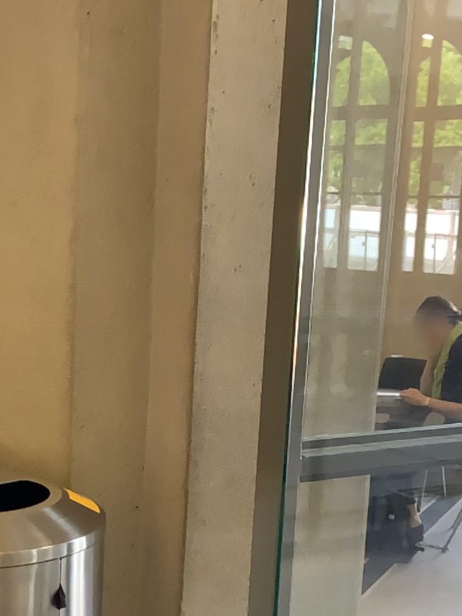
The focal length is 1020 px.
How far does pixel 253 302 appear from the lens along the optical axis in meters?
2.24

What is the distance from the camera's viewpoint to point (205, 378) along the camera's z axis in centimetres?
224

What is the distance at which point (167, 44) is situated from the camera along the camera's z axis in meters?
2.24

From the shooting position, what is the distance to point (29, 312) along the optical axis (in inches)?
92.5

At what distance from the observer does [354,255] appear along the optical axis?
2.43 metres

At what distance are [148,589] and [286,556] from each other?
58cm

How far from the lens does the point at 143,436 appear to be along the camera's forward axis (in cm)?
234

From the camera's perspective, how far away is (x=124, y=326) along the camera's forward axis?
2314mm

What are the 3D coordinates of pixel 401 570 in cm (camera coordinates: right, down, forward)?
(81, 124, 477)

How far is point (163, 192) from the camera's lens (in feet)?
7.45

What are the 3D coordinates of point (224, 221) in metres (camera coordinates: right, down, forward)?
(-0.01, -0.18, 2.21)

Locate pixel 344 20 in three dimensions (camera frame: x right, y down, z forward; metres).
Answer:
(0.25, -0.63, 2.36)

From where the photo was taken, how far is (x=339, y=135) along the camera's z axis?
7.81ft
